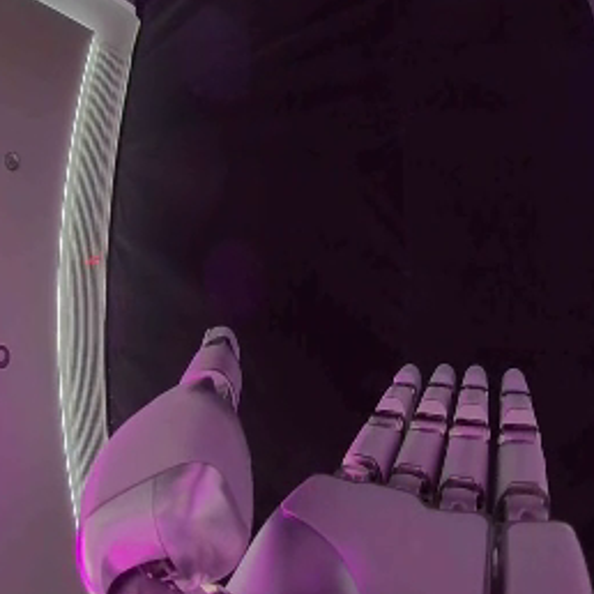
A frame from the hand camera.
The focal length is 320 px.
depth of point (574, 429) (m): 0.419
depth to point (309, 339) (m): 0.725
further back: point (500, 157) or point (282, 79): point (282, 79)
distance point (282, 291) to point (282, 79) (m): 0.468
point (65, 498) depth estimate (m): 1.098
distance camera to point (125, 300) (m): 1.128
